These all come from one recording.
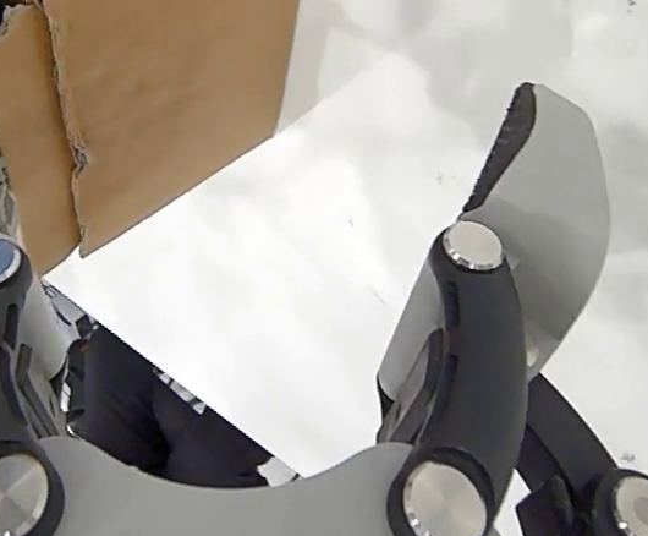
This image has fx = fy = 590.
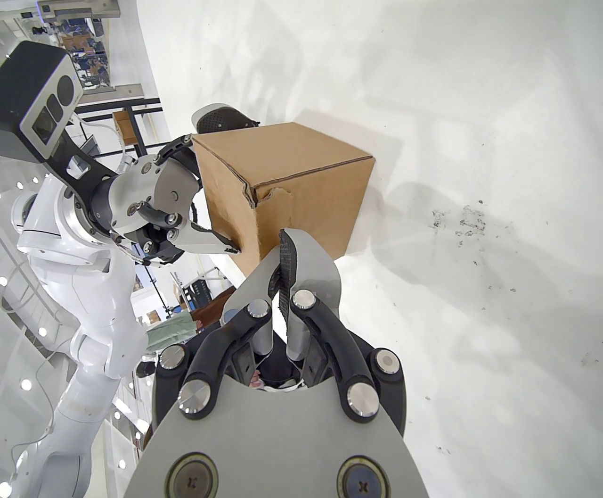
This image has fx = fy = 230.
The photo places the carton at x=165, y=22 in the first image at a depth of 0.123 metres.
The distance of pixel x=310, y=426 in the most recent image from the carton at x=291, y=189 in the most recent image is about 0.092 metres.
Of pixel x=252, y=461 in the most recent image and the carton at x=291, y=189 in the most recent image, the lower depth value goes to pixel x=252, y=461 in the most recent image.
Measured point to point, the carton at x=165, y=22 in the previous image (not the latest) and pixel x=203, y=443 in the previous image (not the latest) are 1.088 metres apart.
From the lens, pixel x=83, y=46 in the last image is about 3.194 metres away.
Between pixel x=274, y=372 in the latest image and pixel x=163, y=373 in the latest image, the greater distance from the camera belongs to pixel x=274, y=372 in the latest image.
